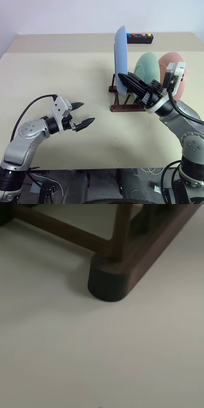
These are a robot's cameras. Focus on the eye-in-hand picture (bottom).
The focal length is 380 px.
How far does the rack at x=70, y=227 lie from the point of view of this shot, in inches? 9.4 in
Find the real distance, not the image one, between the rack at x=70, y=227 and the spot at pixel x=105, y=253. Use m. 0.039 m
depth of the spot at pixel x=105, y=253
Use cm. 21.3 cm
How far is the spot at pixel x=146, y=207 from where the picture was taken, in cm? 22.7 cm
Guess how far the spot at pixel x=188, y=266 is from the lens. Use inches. 9.8 in
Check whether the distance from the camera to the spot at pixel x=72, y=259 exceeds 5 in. yes
